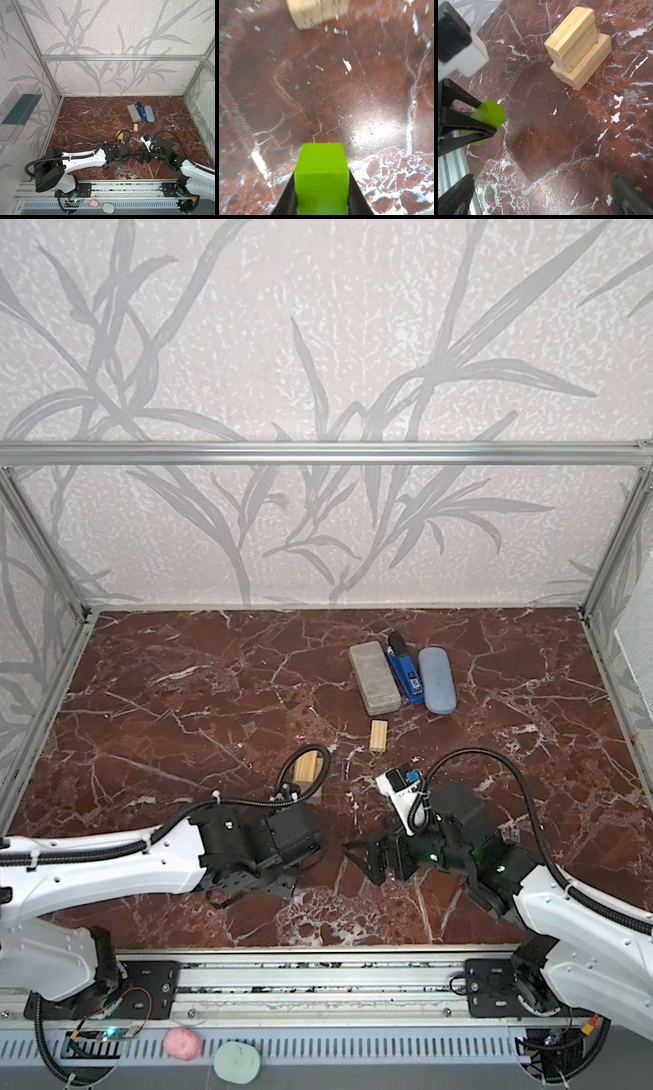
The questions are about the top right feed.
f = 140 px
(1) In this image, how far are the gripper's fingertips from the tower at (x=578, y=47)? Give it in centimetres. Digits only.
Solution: 15.1
